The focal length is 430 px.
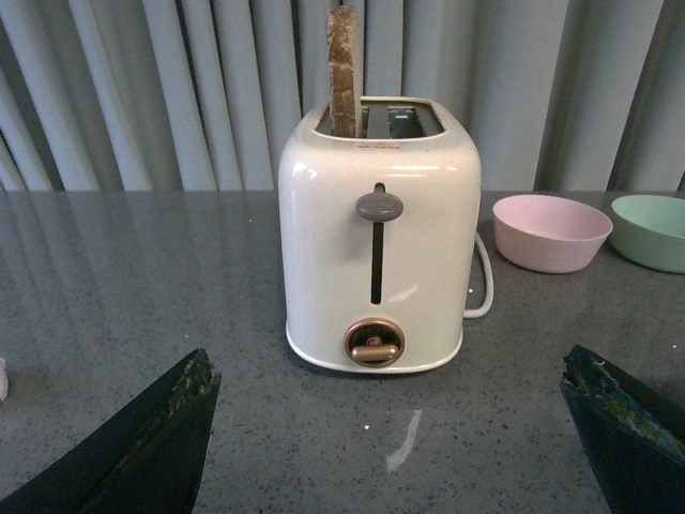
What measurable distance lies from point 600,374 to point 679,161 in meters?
0.705

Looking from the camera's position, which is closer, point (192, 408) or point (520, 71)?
point (192, 408)

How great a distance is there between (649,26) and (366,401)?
0.555 m

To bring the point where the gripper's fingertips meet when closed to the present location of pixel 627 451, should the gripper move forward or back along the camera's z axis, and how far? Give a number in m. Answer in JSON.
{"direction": "back", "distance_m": 0.023}

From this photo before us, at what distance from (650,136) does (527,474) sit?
1.887ft

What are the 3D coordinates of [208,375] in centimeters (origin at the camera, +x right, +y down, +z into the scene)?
(-2.9, 2.5, 9.3)

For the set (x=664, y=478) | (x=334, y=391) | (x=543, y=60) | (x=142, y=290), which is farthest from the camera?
(x=543, y=60)

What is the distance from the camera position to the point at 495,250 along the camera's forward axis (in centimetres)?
46.9

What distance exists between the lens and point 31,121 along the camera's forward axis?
608 millimetres

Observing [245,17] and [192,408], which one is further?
[245,17]

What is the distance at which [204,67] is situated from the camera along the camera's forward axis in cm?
54.5

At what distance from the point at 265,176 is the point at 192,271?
0.800 ft

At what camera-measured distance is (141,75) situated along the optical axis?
1.905ft

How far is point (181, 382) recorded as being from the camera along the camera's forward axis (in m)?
0.083

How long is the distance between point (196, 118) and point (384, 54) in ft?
0.879

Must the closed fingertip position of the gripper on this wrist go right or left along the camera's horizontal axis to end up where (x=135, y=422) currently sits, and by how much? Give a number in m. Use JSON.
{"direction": "left", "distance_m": 0.045}

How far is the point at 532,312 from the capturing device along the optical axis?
1.220 feet

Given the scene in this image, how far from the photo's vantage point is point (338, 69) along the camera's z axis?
0.281 metres

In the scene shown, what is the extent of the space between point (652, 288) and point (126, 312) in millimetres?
489

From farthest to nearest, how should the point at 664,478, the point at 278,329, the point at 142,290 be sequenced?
the point at 142,290
the point at 278,329
the point at 664,478

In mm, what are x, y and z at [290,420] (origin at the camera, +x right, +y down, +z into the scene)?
(-33, 100, 271)

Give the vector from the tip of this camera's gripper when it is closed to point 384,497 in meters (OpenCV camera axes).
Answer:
(0.014, 0.104, 0.125)

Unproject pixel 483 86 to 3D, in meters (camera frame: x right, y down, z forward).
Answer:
(0.192, -0.241, 0.579)

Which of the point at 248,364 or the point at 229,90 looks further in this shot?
the point at 229,90

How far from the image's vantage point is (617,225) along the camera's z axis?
45.2 centimetres

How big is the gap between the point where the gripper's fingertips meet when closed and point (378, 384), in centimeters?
20.6

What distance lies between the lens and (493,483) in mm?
233
